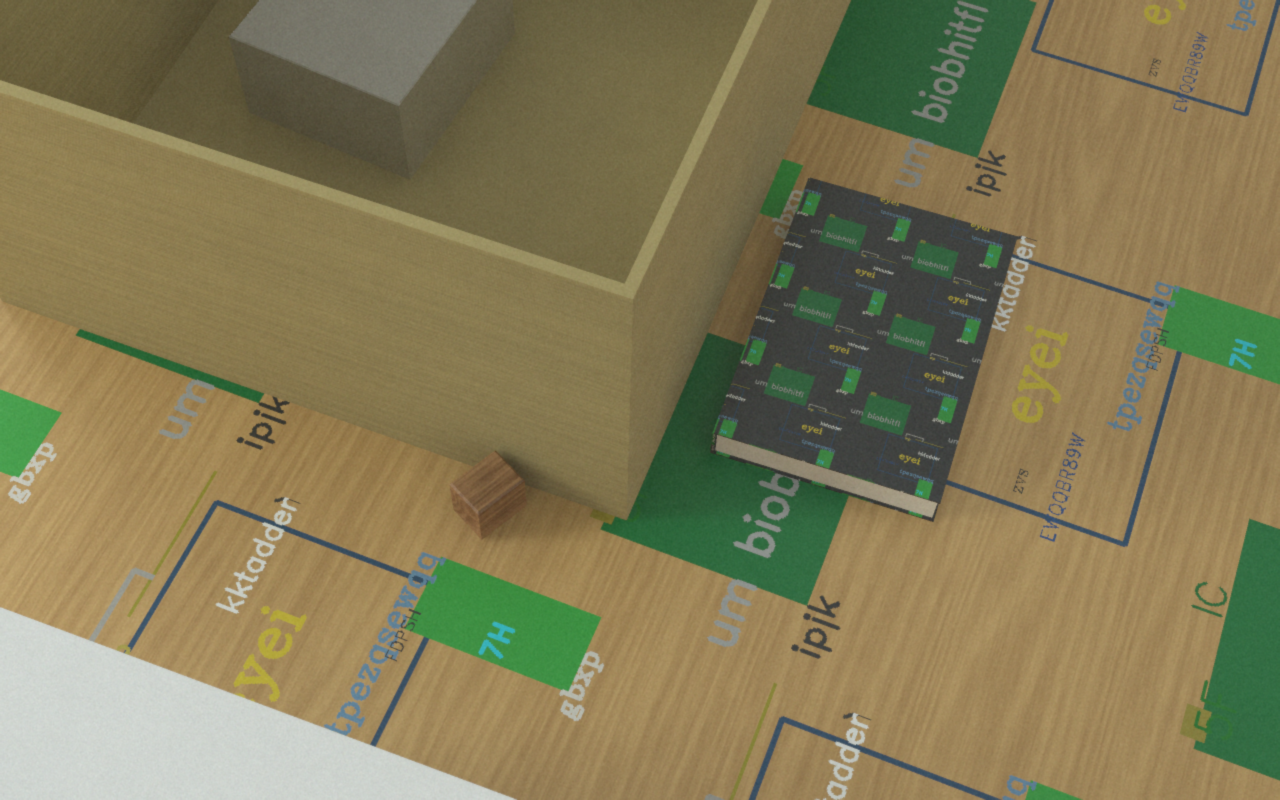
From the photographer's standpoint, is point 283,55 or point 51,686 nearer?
point 51,686

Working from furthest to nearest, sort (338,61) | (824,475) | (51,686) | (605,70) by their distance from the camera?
(605,70) > (338,61) > (824,475) > (51,686)

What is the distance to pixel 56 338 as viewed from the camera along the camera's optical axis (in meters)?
1.013

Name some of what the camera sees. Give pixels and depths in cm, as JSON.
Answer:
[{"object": "block", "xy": [488, 494], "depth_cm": 92.9}]

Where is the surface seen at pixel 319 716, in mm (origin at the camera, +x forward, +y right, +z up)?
(897, -168, -165)

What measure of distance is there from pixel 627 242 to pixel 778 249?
0.305 feet

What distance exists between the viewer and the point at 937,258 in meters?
1.026

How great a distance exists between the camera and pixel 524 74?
3.674 feet

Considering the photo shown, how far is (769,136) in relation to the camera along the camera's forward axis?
100.7 cm

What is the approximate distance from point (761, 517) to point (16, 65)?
484mm

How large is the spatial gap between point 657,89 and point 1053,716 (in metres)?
0.473

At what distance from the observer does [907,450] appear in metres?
0.958

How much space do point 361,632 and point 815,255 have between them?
34.7cm

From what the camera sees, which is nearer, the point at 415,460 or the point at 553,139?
the point at 415,460

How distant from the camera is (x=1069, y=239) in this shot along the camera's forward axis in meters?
1.064

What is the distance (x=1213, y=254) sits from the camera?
3.479 feet

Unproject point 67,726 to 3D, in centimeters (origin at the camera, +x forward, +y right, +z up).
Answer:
(62.2, -20.8, -11.8)

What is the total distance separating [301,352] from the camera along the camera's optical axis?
93.5 centimetres
